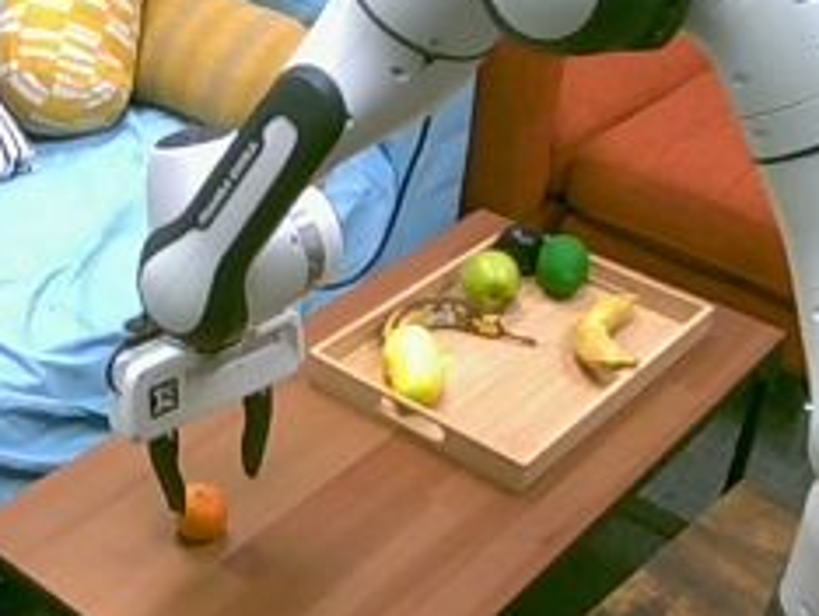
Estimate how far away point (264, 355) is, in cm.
126.6
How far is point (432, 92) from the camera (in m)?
0.945
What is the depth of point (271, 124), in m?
0.959
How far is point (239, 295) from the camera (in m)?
1.031
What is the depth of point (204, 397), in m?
1.235
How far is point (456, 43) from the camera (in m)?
0.912
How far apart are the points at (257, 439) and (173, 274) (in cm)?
30.8
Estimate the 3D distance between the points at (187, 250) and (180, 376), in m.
0.205
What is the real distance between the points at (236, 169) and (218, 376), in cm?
29.4
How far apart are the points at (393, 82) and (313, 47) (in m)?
0.062
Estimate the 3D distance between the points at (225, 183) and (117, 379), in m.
0.254
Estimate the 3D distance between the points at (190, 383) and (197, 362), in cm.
1.9
